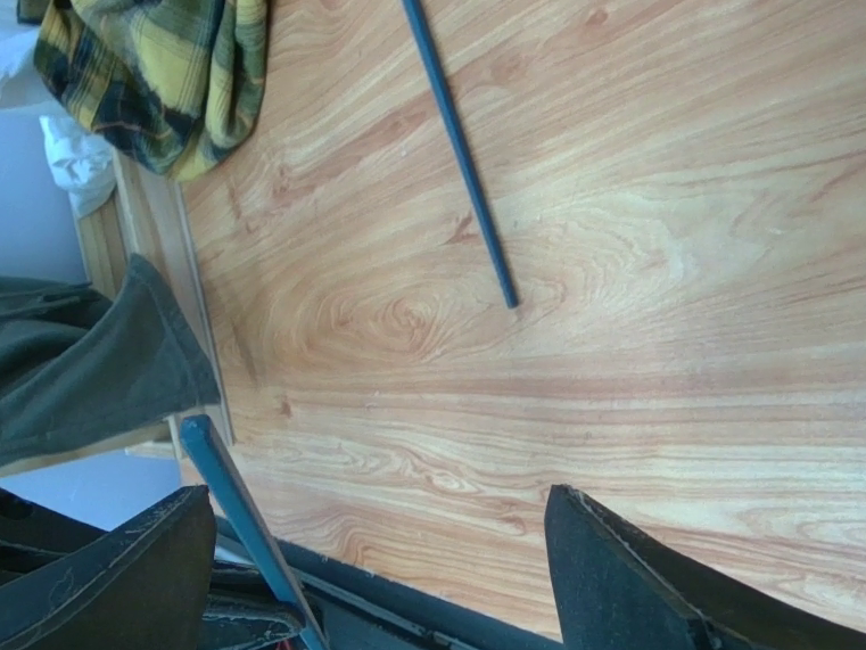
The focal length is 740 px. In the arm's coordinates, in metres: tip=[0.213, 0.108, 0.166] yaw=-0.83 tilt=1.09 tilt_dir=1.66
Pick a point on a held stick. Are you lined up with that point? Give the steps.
Held stick: pixel (263, 556)
Where the gripper would land if lowered vertically: (796, 372)
Gap right in the image ≈ -0.040 m
Gap up in the image ≈ -0.031 m
Image right, in the arm's axes = (cos(yaw), sin(yaw)) = (cos(-0.83), sin(-0.83)) = (0.675, -0.738)
Image up, in the arm's axes = (-sin(yaw), cos(yaw)) = (0.738, 0.675)
Move = gap right * image right + gap up * image up = -0.040 * (0.675, -0.738) + (-0.031) * (0.738, 0.675) = (-0.050, 0.009) m
New position = tip + move = (0.213, 0.108) + (-0.050, 0.009) = (0.163, 0.117) m
Distance to move = sqrt((-0.050)^2 + 0.009^2) = 0.051 m
Lined up (within 0.02 m)? 0.051 >= 0.02, so no
